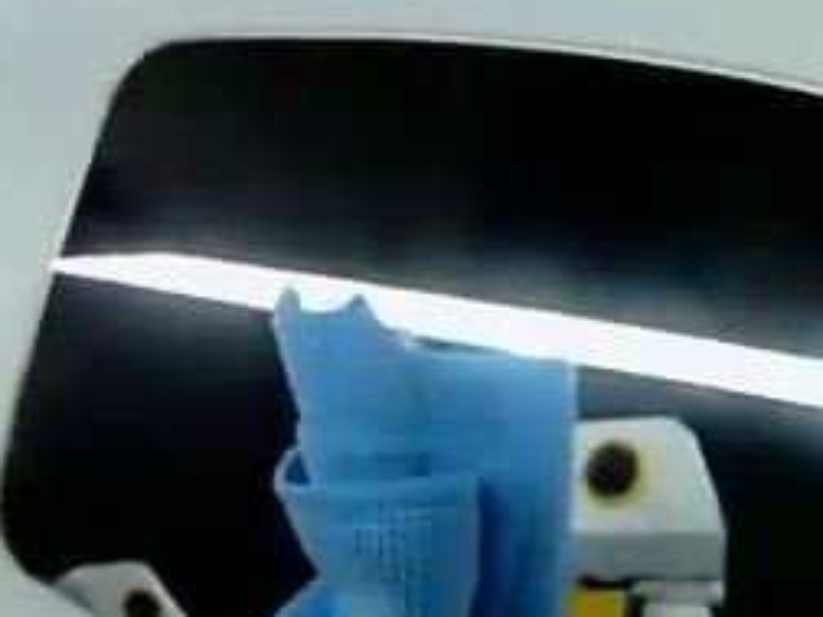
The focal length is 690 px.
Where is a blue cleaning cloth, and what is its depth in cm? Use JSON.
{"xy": [422, 484], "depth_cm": 9.6}
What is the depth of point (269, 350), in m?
0.156
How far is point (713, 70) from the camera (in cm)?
13.9
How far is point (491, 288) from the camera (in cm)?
14.2
